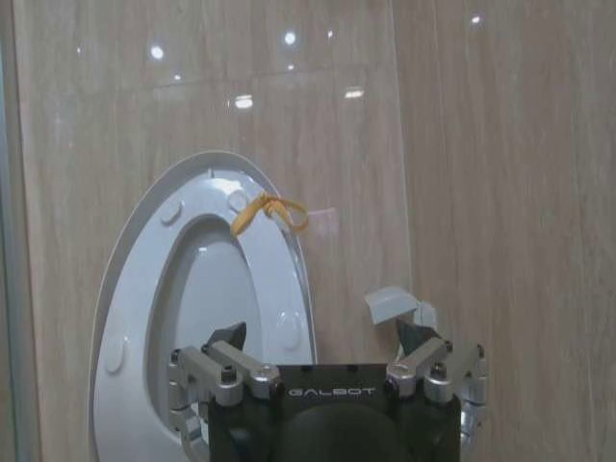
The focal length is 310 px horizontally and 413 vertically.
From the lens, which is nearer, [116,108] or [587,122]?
[587,122]

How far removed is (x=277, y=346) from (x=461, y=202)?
1.283ft

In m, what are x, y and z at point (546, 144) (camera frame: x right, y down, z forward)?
(0.288, -0.082, 0.373)

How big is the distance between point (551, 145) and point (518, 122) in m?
0.064

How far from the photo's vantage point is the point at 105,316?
533 millimetres

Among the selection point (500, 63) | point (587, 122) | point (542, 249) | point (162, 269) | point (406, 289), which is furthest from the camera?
point (406, 289)

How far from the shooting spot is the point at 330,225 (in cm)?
87.7

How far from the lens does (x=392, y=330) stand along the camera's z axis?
859 millimetres

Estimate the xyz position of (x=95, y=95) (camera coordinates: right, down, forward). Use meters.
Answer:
(-0.606, -0.296, 0.877)

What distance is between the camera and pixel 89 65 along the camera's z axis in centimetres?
87.9

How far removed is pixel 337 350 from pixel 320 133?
461mm

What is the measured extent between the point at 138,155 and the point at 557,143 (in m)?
0.932

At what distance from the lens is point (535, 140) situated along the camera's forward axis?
39.0 cm

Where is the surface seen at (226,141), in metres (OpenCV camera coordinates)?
(-0.234, -0.197, 0.880)

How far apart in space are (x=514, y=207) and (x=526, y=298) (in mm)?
96

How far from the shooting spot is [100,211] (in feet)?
2.833

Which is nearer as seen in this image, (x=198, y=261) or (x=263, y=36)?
(x=198, y=261)

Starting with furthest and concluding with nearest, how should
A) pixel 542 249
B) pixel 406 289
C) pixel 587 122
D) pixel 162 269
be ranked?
1. pixel 406 289
2. pixel 162 269
3. pixel 542 249
4. pixel 587 122

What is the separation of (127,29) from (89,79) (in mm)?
153

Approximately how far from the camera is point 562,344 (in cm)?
36.5

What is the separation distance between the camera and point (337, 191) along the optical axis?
882mm

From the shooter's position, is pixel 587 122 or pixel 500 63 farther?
pixel 500 63

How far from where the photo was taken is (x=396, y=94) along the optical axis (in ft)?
2.927
